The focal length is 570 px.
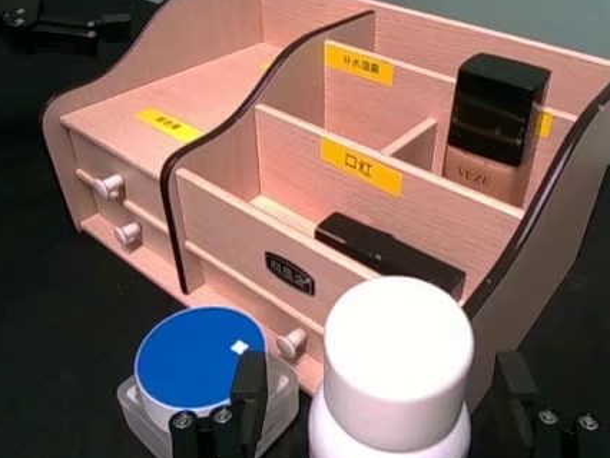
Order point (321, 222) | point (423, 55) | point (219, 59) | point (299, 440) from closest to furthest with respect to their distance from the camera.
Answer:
point (299, 440) → point (321, 222) → point (423, 55) → point (219, 59)

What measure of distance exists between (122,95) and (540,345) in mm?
297

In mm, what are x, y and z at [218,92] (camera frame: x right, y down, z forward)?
(-57, -91, 374)

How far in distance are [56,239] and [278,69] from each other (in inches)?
7.57

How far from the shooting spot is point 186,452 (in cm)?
13.6

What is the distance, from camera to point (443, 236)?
0.260 metres

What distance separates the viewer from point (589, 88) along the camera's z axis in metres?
0.286

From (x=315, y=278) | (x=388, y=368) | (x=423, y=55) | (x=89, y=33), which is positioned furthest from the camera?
(x=89, y=33)

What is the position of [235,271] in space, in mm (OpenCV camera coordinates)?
(-35, 21, 294)

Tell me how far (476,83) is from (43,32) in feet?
0.934

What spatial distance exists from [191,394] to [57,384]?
11.0cm

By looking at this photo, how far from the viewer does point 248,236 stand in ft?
0.879

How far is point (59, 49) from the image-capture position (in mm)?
385

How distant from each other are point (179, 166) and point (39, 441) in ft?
0.467

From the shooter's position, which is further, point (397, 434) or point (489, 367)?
point (489, 367)

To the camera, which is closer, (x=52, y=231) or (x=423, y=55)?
(x=423, y=55)

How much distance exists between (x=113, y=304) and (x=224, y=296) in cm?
6.5

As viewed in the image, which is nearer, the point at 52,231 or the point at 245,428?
the point at 245,428

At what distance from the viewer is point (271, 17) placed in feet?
1.397

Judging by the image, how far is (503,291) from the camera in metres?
0.217

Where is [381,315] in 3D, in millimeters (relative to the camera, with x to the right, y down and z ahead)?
(18, 20, 134)

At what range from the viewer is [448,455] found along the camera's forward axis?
5.31 inches

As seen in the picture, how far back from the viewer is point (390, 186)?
26.8 centimetres
